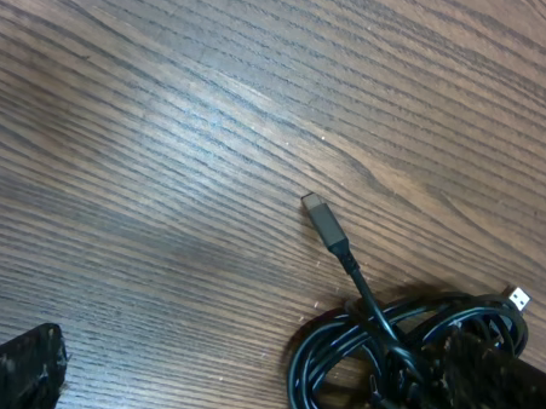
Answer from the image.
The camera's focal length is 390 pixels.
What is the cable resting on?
The cable is resting on a brown wood-grain surface.

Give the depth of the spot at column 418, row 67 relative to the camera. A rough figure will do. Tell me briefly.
Looks like 8 in.

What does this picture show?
A coiled black cable lies on a wood-grain surface, with dark gripper fingers showing at the lower edges of the view.

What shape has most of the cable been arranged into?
Most of it is wound into rounded loops.

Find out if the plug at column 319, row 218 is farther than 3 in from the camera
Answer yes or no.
yes

